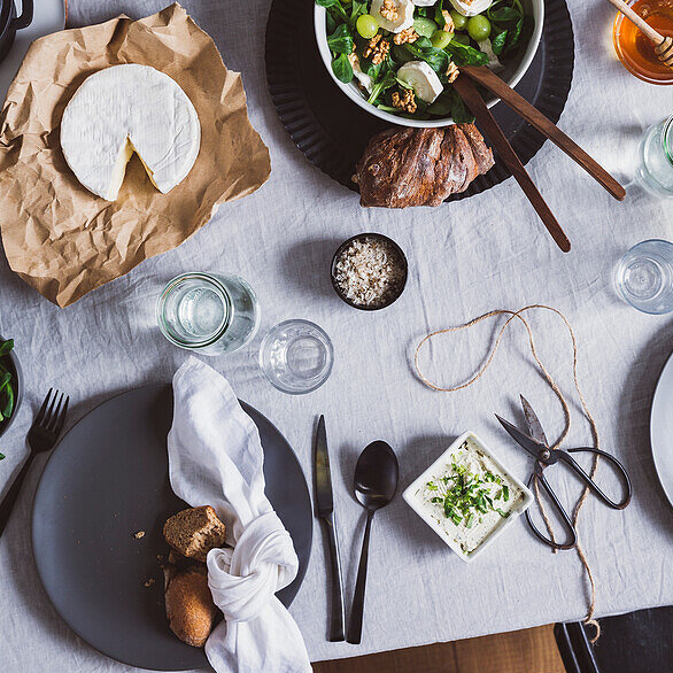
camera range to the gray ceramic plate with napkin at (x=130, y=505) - 93.5 centimetres
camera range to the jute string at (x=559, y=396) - 96.4 centimetres
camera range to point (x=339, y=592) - 92.8 centimetres
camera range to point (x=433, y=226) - 97.3 centimetres
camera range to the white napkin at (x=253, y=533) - 89.4 centimetres
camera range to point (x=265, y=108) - 97.3 centimetres
